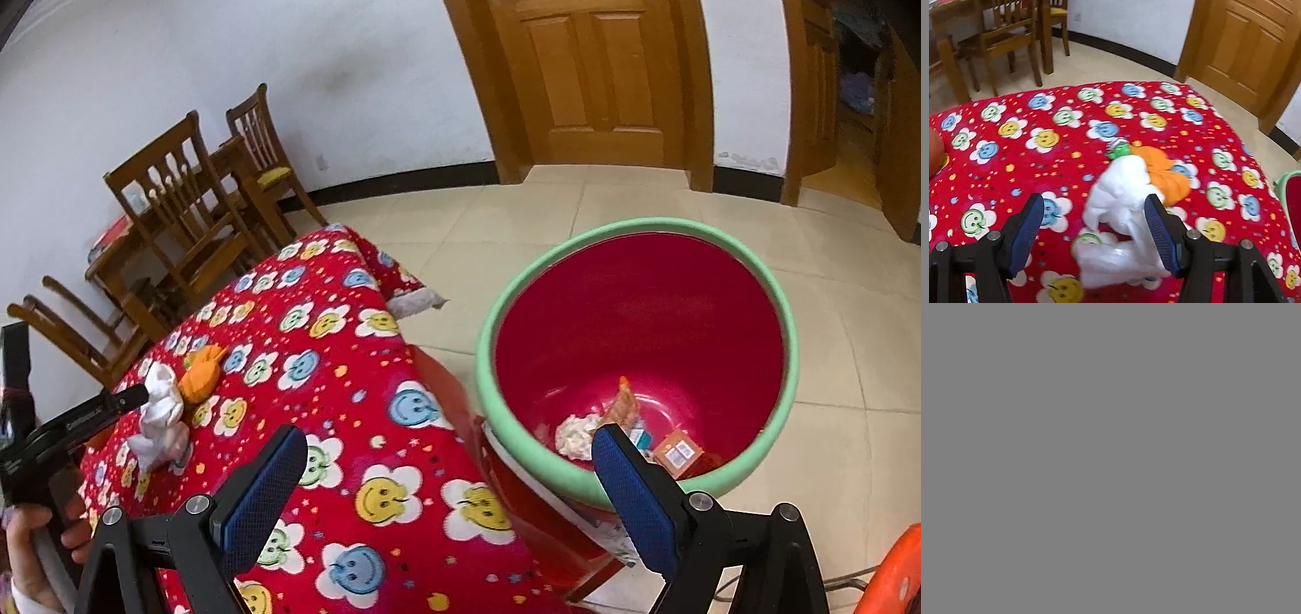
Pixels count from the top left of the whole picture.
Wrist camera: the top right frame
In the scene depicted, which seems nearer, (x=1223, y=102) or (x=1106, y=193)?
(x=1106, y=193)

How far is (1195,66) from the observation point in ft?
5.045

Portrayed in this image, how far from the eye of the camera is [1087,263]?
110mm

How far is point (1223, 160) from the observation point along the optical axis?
0.230m

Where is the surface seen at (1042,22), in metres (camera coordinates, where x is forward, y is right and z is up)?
(1.009, -0.458, 0.859)

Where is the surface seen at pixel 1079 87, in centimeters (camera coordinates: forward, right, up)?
(28.6, -5.4, 10.0)

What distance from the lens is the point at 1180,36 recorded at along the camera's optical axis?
1284 mm

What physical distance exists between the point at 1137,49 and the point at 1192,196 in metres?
1.690

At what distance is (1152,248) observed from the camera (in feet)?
0.382

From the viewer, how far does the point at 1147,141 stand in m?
0.232

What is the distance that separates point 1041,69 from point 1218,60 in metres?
1.511

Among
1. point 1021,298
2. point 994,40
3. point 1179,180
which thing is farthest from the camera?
point 994,40

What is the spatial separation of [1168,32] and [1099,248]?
1.639 m

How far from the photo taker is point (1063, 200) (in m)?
0.169

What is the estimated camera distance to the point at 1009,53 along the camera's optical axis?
129.9cm

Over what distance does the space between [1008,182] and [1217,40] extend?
5.780 ft

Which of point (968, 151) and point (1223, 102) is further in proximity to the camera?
point (1223, 102)

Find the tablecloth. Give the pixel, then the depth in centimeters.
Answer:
[1036, 171], 18.4 centimeters
